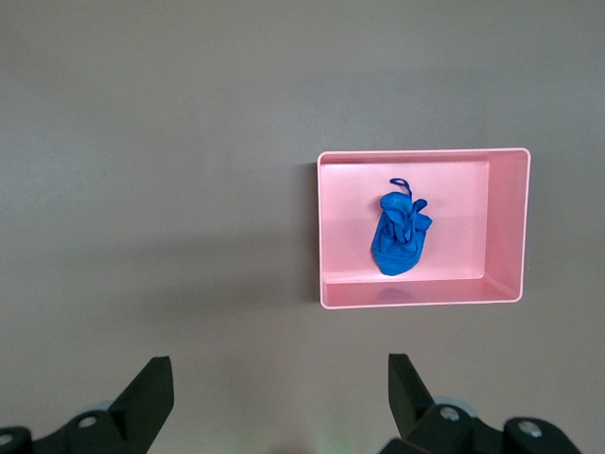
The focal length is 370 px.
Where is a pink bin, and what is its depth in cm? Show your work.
Position in the image: (474, 189)
Edges: (319, 230), (524, 227)
Size in the image = √((524 − 319)² + (230 − 227)²) = 205 px
True size ≈ 33.0 cm
Distance from the camera = focal length × true size ÷ size in the image = 370 × 33.0 ÷ 205 = 59.6 cm
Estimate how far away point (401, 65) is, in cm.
61.1
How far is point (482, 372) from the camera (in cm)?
69.5
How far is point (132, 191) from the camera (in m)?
0.63
